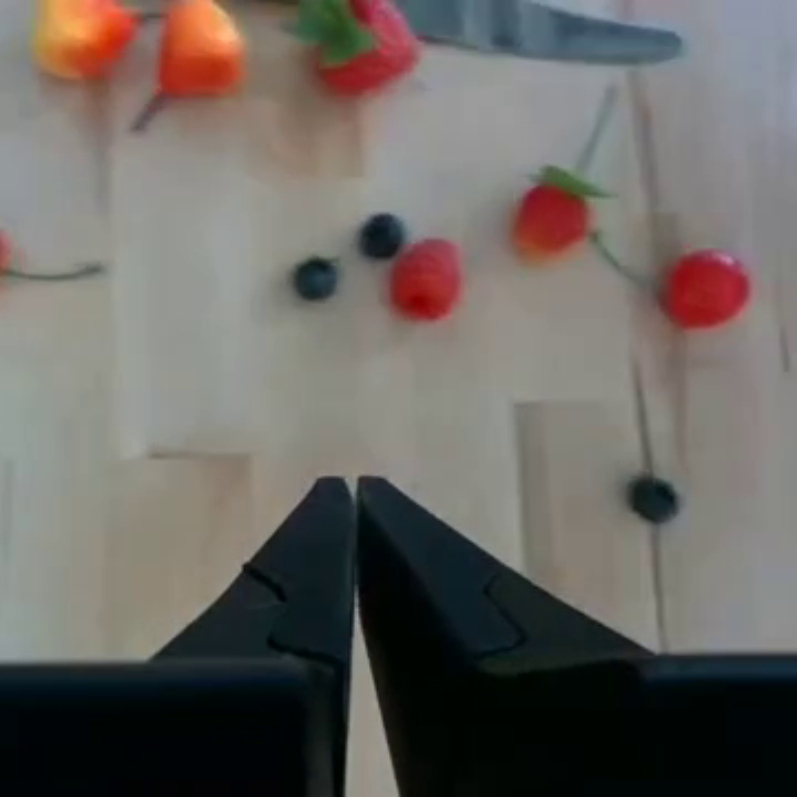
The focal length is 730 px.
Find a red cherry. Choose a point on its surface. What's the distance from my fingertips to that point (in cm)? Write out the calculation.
Where the fingertips would meet: at (367, 519), depth ≈ 10.9 cm
Red cherry: at (707, 284), depth ≈ 23.3 cm
Ahead = object depth - fingertip depth = 23.3 - 10.9 = 12.4 cm
Right of the fingertips ≈ 12.3 cm
Down from the fingertips ≈ -5.5 cm
Distance = √(ahead² + right² + down²) = √(12.4² + 12.3² + (-5.5)²) = 18.3 cm
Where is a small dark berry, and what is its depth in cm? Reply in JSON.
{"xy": [381, 233], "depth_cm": 23.8}
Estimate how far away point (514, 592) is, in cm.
7.1
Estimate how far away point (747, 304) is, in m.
0.252
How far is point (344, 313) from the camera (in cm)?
24.2
